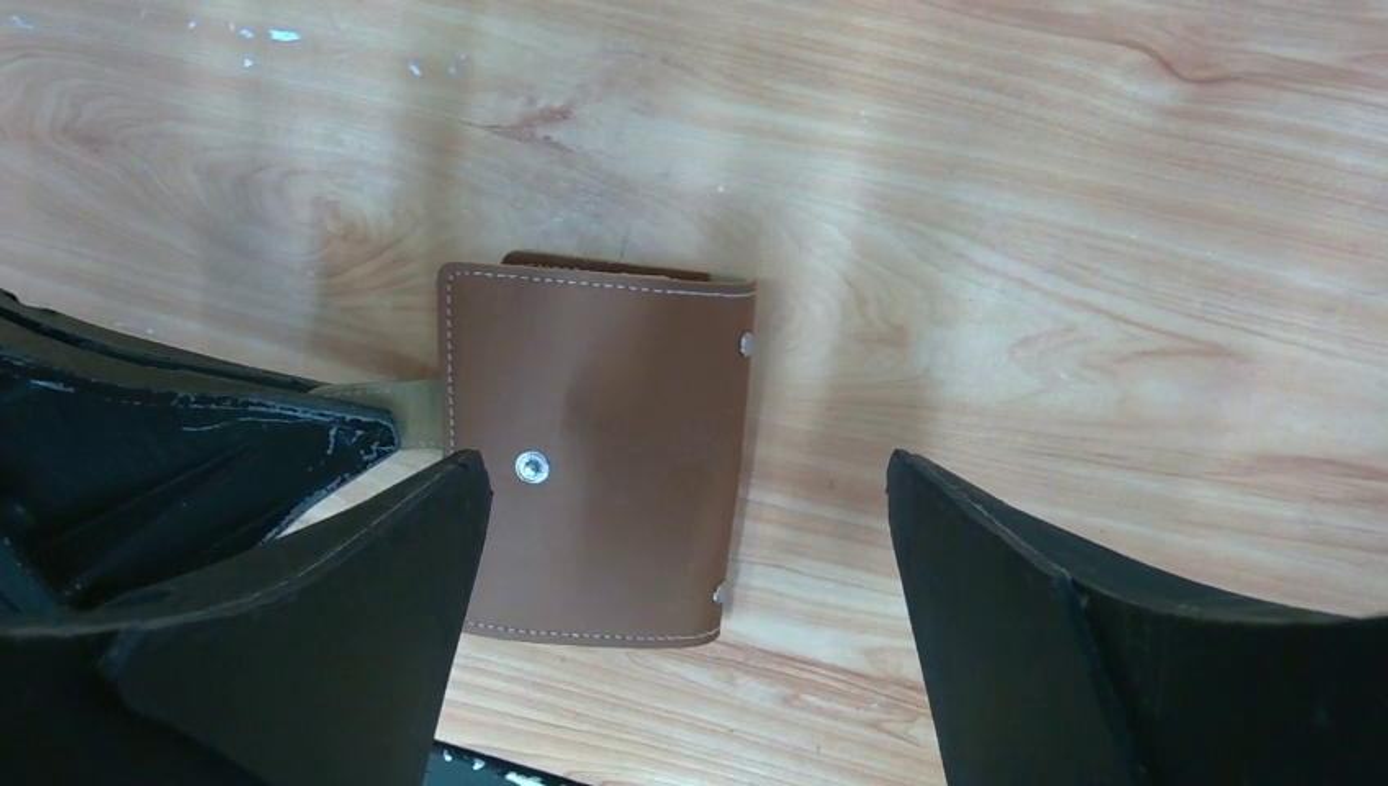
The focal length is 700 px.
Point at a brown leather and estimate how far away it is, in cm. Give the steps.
Position in the image: (594, 364)
Endpoints: (445, 441), (739, 462)
Size in the image = √((739 − 445)² + (462 − 441)²) = 295 px
Real size ≈ 7.8 cm
Depth = focal length × real size / size in the image = 700 × 7.8 / 295 = 18.5 cm
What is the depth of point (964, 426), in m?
0.191
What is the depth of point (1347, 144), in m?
0.165
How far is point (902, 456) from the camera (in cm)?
14.0
